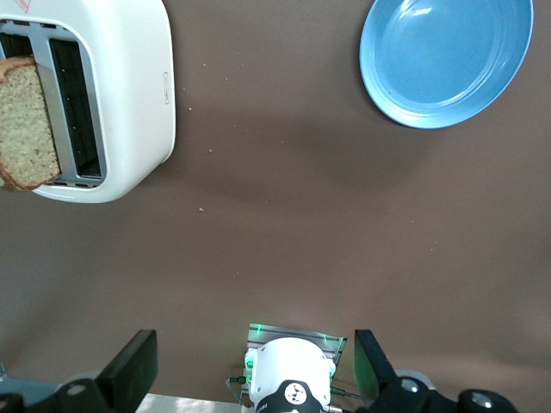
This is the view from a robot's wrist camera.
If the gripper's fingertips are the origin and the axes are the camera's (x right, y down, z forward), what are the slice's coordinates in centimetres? (-21.6, -10.3, 13.6)
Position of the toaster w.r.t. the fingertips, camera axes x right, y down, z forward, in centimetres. (-14.2, -19.9, 12.2)
